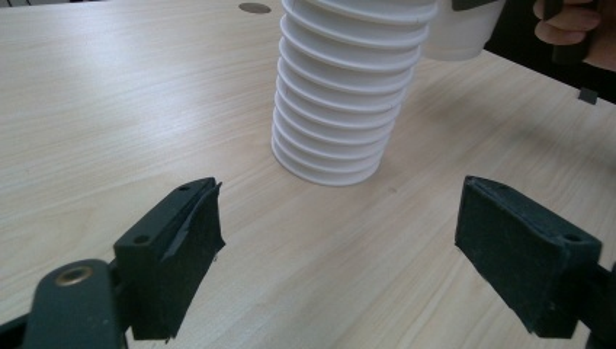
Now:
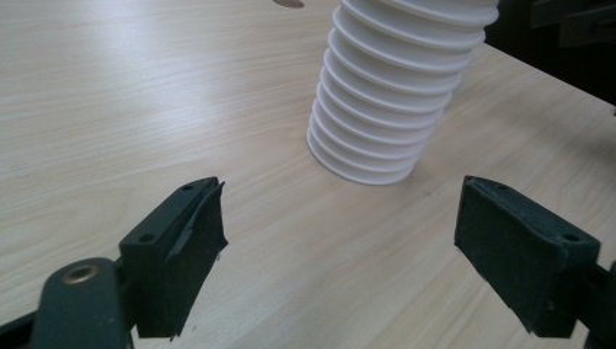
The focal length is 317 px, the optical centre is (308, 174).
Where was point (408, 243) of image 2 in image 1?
[374, 241]
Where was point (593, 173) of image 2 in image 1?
[557, 158]
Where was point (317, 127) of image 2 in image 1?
[278, 133]
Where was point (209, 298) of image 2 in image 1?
hidden
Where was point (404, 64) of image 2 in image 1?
[351, 67]
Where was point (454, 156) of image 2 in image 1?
[420, 151]
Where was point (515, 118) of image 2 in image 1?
[481, 108]
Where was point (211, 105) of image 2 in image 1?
[175, 118]
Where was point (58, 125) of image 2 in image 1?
[15, 150]
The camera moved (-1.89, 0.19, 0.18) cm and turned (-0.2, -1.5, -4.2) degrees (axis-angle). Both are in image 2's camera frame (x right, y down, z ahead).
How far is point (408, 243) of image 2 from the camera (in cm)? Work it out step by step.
Same point in image 1: (374, 241)
Lens distortion: small
With the camera's turn undone = (374, 241) rotated by (0.2, 1.5, 4.2) degrees = (378, 245)
Disparity in x = 378 - 408 = -30 px
Pixels from centre = 378 - 308 = 70 px
Depth = (focal length * move right - pixels from centre * move ahead) / disparity = (317 * (-1.89) - 70 * 0.18) / (-30) = (-599.13 - 12.6) / (-30) = -611.73 / (-30) = 20.4 cm
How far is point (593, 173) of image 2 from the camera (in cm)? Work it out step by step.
Same point in image 1: (557, 158)
Lens distortion: small
With the camera's turn undone = (557, 158) rotated by (0.2, 1.5, 4.2) degrees = (571, 176)
Disparity in x = 571 - 593 = -22 px
Pixels from centre = 571 - 308 = 263 px
Depth = (focal length * move right - pixels from centre * move ahead) / disparity = (317 * (-1.89) - 263 * 0.18) / (-22) = (-599.13 - 47.34) / (-22) = -646.47 / (-22) = 29.4 cm
